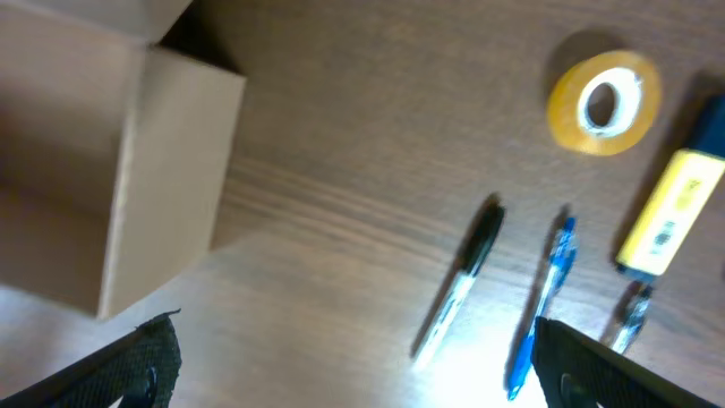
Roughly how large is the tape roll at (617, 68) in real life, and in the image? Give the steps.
Actual size ≈ 5.7 cm
Edges: (604, 53), (604, 154)
Apparent size = 154 - 53 = 101 px
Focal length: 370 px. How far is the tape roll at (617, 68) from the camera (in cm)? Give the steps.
Distance from the camera = focal length · actual size / apparent size = 370 · 5.7 / 101 = 20.9 cm
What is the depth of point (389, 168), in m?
0.250
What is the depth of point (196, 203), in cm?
23.7
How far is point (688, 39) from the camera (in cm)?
21.3
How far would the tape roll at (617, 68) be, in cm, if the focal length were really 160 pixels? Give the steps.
Distance from the camera = focal length · actual size / apparent size = 160 · 5.7 / 101 = 9.0 cm
